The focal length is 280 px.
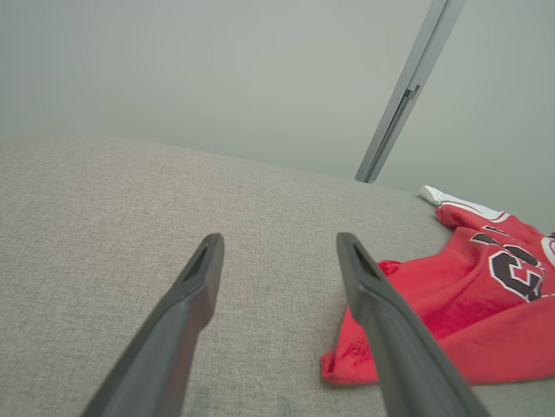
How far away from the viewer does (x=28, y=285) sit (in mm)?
192

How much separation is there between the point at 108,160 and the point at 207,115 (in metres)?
0.36

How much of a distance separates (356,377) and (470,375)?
3.58 inches

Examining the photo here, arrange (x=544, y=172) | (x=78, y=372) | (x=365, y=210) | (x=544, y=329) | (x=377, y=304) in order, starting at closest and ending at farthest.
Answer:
1. (x=377, y=304)
2. (x=78, y=372)
3. (x=544, y=329)
4. (x=365, y=210)
5. (x=544, y=172)

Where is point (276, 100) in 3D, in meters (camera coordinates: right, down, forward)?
(-0.003, -0.245, 0.651)

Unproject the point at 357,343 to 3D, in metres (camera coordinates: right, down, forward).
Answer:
(0.050, 0.084, 0.180)

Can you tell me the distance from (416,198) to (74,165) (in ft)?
1.56

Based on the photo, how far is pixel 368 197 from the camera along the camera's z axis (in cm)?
41.5

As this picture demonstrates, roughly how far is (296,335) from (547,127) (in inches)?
35.70

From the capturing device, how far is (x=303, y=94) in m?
0.65

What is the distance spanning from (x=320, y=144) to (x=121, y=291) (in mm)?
601

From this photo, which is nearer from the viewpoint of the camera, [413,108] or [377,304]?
[377,304]

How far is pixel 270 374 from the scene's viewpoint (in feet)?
0.59

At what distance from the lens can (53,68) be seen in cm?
59.0

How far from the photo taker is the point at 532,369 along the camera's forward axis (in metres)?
0.20

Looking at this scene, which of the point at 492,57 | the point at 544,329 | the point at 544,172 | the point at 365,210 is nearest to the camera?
the point at 544,329

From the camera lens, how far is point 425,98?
66.8 cm

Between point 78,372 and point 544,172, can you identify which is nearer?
point 78,372

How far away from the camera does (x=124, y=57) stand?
1.919ft

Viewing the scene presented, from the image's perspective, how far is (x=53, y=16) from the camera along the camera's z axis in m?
0.53

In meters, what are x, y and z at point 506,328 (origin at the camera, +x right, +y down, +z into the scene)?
(0.179, 0.094, 0.216)

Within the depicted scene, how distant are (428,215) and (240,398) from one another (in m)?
0.35

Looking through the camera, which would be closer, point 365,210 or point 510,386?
point 510,386
